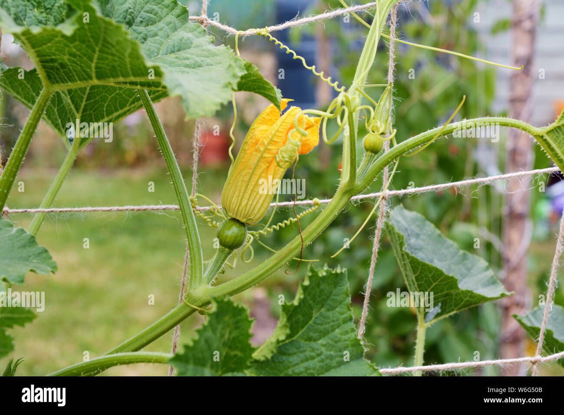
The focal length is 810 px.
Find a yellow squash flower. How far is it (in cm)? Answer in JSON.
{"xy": [264, 161], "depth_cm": 63.2}
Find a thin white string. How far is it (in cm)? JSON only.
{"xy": [299, 202], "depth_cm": 69.6}
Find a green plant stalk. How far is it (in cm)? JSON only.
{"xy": [178, 191], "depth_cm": 63.8}
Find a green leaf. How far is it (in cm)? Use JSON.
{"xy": [315, 332], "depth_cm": 62.0}
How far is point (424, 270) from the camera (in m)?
0.745
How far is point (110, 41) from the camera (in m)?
0.547
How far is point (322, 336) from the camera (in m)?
0.621
